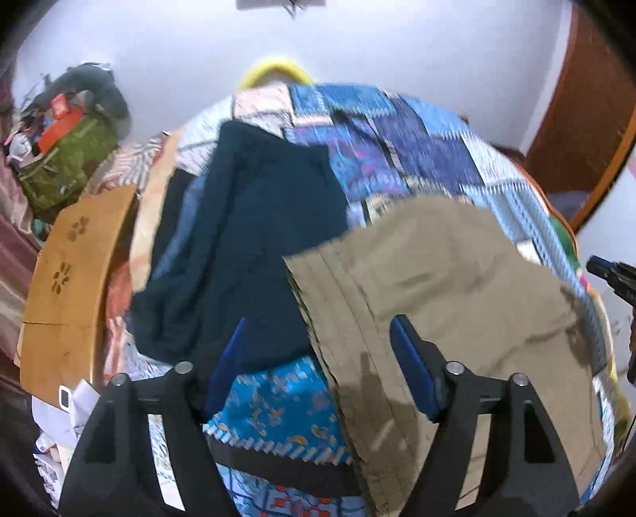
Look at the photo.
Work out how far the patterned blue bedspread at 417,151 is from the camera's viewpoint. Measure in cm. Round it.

The camera is 44 cm from the patterned blue bedspread at 417,151.

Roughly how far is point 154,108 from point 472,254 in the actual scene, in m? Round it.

Roughly 1.51 m in a straight line.

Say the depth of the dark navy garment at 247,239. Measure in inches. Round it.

Maybe 11 in.

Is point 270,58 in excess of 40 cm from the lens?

yep

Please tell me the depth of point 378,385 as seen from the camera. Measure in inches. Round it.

Roughly 6 in.

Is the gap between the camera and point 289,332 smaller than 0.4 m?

yep

